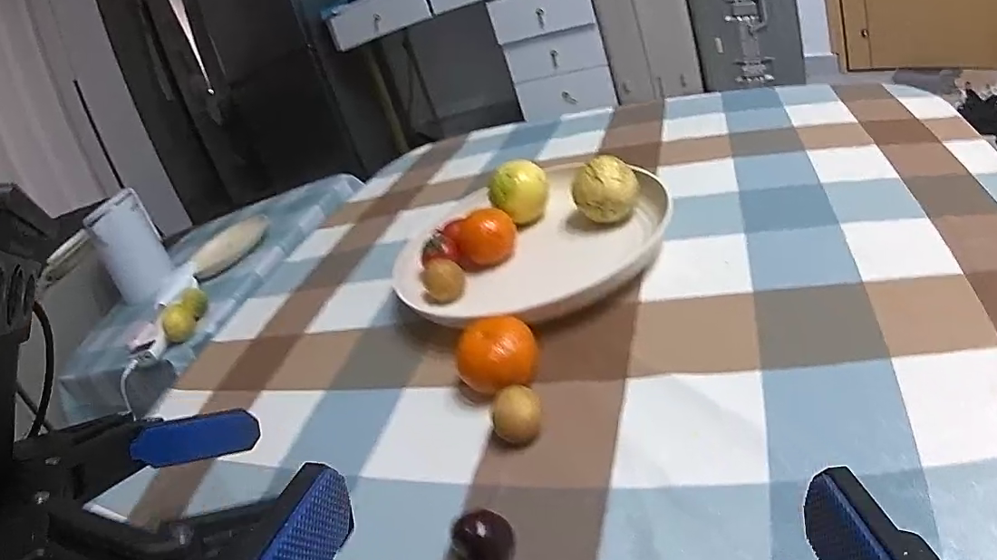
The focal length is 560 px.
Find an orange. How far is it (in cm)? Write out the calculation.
Location: (498, 352)
Opposite edges: (457, 365), (536, 342)
Size in pixels = √((536 - 457)² + (365 - 342)²) = 82 px
True size ≈ 4.1 cm
Depth = focal length × true size / size in pixels = 560 × 4.1 / 82 = 28.0 cm
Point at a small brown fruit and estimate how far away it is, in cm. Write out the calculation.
Location: (517, 406)
Opposite edges: (516, 385), (516, 445)
Size in pixels = 445 - 385 = 60 px
True size ≈ 2.7 cm
Depth = focal length × true size / size in pixels = 560 × 2.7 / 60 = 25.2 cm
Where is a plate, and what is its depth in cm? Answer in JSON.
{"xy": [568, 263], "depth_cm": 36.6}
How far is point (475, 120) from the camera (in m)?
2.281
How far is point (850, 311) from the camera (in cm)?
26.5
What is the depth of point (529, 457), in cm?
24.6
